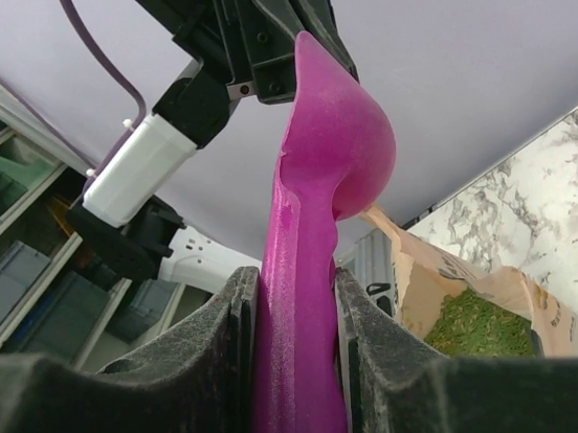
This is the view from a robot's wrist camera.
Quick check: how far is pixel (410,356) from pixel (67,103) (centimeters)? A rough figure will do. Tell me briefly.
approx 85 cm

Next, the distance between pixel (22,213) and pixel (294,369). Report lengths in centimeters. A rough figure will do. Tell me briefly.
Approximately 256 cm.

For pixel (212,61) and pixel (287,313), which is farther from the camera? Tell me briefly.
Pixel (212,61) is the more distant one.

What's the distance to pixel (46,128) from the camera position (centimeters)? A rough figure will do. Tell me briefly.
Pixel (46,128) sits about 82 cm away.

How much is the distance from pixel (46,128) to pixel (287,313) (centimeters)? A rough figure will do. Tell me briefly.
~84 cm

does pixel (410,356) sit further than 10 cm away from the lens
No

